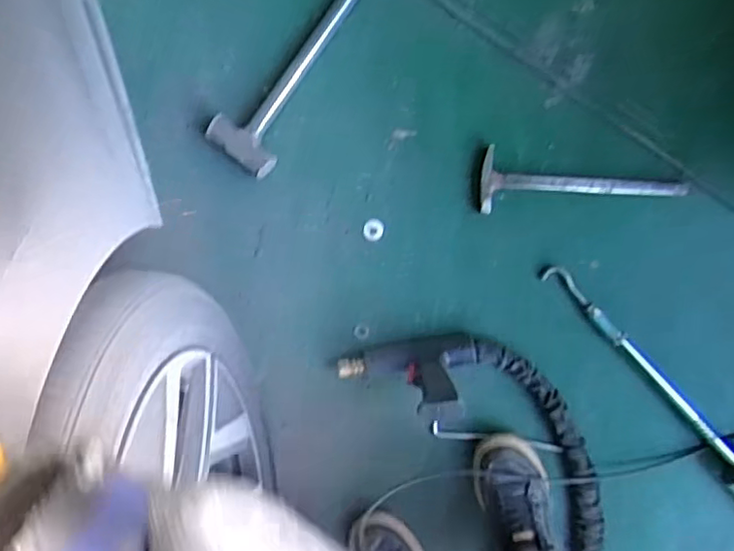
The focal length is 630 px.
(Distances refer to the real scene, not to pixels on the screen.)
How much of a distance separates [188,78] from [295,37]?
0.176 metres

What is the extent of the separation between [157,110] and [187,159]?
0.285ft

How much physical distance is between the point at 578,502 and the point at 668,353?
419 mm

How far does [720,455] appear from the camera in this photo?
2.989 feet

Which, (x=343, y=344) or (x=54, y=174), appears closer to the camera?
(x=54, y=174)

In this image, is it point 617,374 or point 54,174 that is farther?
point 617,374

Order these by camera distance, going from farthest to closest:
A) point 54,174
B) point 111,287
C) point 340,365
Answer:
point 340,365 → point 111,287 → point 54,174

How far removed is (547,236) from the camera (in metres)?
0.944

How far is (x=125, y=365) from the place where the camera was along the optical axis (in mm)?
545

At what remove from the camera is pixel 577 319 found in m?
0.939

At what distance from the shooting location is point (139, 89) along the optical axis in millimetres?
971

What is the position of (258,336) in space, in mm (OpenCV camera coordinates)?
(-172, 96, 1002)

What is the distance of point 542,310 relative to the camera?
956mm

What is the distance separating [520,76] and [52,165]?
693 millimetres

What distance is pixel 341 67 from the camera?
0.954 metres

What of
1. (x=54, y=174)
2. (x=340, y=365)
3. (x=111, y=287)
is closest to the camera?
(x=54, y=174)

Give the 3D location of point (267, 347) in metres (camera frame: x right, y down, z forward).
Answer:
(-0.158, 0.115, 1.001)

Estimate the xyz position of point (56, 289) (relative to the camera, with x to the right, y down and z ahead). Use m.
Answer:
(-0.209, 0.009, 0.426)

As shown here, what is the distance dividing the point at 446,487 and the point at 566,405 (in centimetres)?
23.2

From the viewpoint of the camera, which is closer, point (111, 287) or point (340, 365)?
point (111, 287)

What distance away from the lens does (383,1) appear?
935mm

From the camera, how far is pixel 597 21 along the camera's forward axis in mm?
902

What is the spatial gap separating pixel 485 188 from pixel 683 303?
1.656 ft
